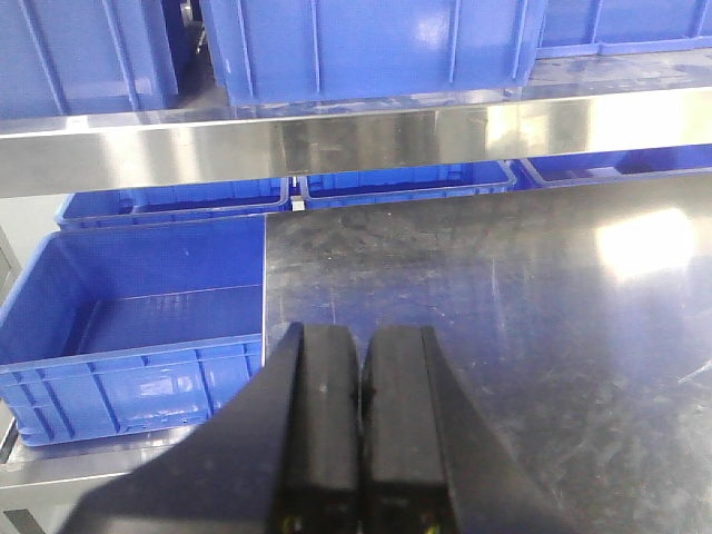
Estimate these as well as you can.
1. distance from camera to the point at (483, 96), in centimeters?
52.5
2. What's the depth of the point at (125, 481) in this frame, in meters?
0.064
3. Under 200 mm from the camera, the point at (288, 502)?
yes
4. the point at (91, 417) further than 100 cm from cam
no
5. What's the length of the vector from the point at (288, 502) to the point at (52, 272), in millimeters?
991
